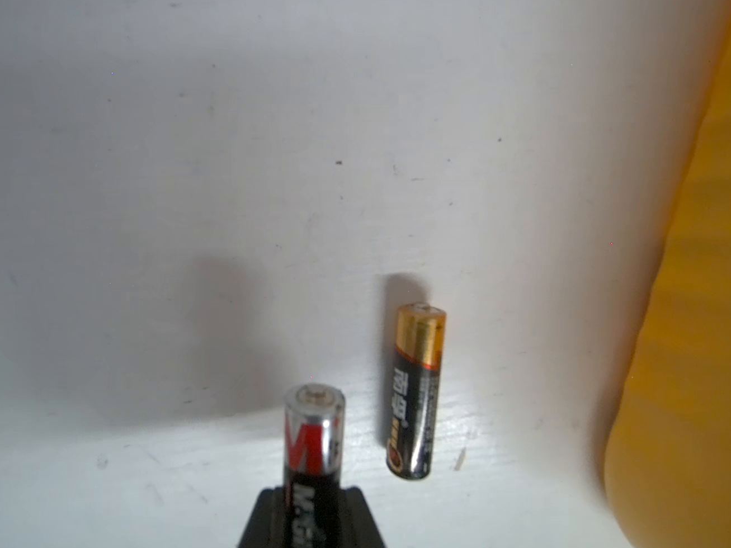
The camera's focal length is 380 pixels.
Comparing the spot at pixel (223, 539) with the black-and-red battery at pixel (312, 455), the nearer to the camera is the black-and-red battery at pixel (312, 455).
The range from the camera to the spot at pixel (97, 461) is 101 mm.
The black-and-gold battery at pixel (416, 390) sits 108 mm from the camera.
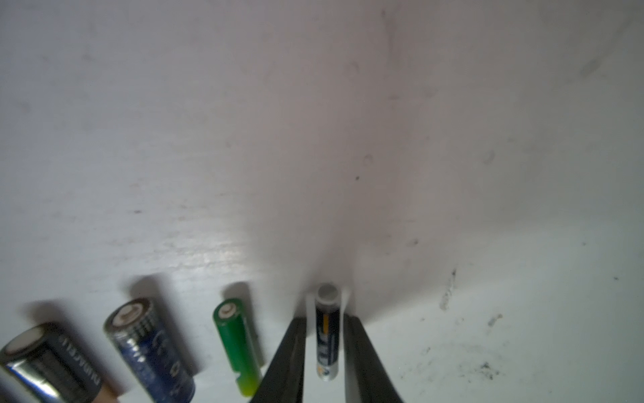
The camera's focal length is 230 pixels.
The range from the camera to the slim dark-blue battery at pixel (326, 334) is 84 mm.
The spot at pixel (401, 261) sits 85 mm from the camera.
